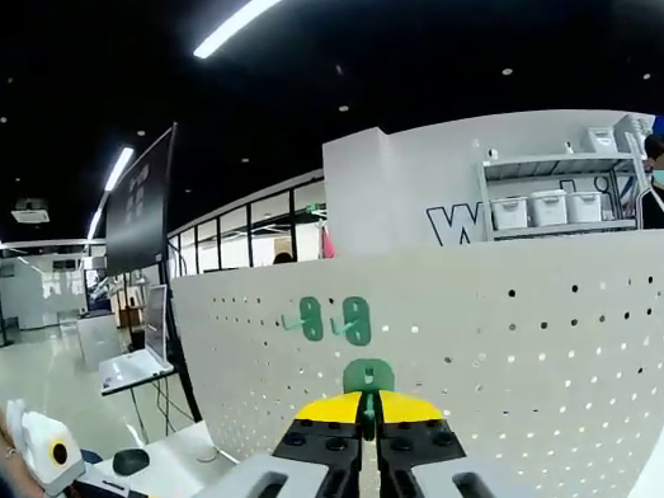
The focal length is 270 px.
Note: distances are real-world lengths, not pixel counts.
Going straight from pixel column 305, row 211 to pixel column 584, row 215 covers 3.51m.
The depth of pixel column 584, row 215 is 1.32m.
Going straight from pixel column 523, row 150 to pixel column 319, row 332 covers 2.75m.
